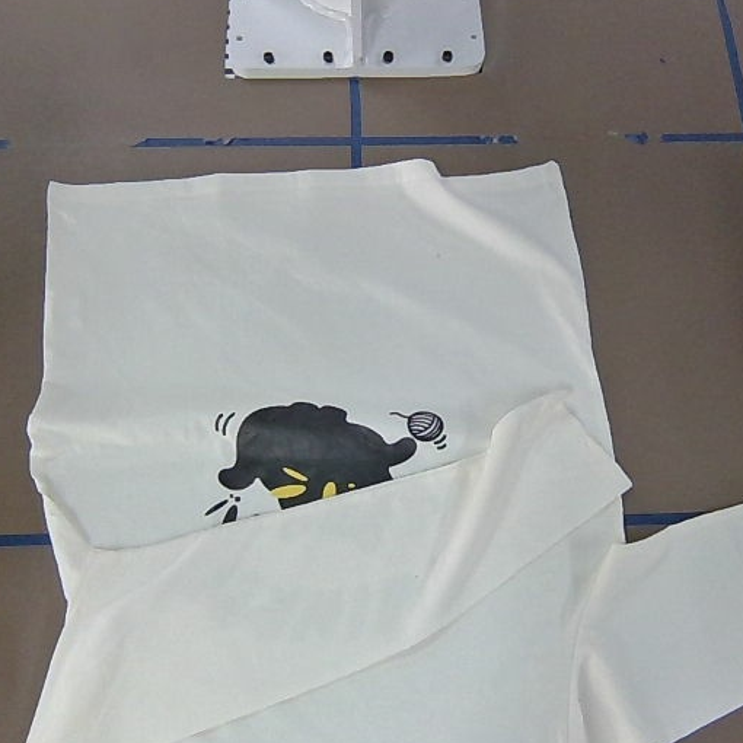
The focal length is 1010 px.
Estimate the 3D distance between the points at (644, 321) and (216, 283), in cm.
39.6
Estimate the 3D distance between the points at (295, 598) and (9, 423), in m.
0.290
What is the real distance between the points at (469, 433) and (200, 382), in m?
0.240
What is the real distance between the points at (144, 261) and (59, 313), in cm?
9.2
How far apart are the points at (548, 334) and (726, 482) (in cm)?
20.3
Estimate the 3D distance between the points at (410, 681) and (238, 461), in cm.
23.2
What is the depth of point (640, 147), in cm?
101.4
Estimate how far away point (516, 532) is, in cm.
83.3
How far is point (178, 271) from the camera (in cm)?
92.2
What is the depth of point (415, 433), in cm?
85.6
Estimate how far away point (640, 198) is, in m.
0.985
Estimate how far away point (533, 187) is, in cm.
97.7
